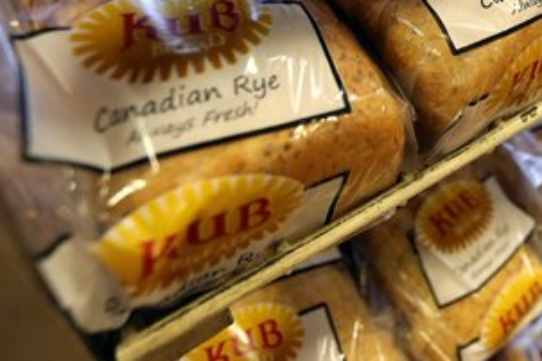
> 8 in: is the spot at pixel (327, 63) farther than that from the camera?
yes
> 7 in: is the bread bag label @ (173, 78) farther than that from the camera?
yes
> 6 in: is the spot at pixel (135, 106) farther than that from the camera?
yes
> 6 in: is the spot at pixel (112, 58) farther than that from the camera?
yes
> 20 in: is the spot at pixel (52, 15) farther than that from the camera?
no
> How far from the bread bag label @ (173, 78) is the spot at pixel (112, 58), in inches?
roughly 0.8 in
